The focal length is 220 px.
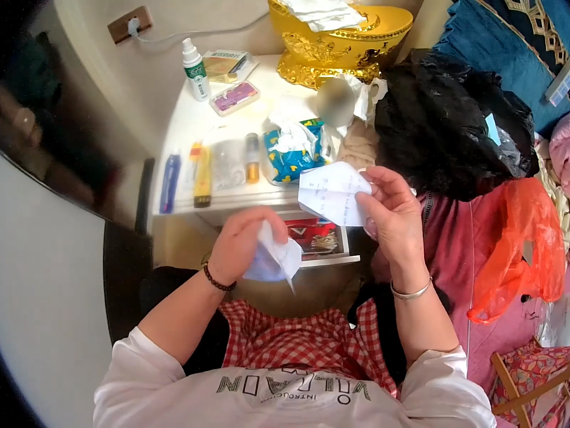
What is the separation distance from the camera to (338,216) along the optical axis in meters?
0.282

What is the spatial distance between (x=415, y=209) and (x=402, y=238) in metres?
0.041

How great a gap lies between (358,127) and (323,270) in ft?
2.557

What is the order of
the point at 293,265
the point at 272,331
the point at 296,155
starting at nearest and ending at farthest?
the point at 293,265 → the point at 296,155 → the point at 272,331

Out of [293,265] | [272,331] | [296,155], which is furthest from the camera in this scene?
[272,331]

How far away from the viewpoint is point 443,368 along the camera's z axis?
0.178m

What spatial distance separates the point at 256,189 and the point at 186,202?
12.2 centimetres

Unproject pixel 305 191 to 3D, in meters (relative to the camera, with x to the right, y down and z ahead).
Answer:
(0.025, -0.027, 0.270)

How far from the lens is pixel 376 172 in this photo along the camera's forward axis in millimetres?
259

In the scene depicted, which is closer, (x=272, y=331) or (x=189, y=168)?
(x=189, y=168)

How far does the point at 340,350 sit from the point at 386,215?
31.2 centimetres

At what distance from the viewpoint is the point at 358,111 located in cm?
29.8

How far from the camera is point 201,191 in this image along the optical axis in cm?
32.9

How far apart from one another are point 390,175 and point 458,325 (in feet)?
1.147

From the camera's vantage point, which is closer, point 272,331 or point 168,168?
point 168,168

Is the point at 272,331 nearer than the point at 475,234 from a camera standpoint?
No

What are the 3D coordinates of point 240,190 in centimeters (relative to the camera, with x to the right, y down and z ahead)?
(-6.9, -3.6, 33.8)

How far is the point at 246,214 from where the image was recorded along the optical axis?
26.7cm

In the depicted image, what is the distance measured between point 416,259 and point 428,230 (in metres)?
0.209

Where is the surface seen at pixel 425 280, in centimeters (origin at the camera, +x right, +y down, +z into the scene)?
(18.3, 8.9, 23.7)

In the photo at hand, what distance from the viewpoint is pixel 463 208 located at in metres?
0.328

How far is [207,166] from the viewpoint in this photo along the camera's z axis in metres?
0.345

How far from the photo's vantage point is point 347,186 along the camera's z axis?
268 mm
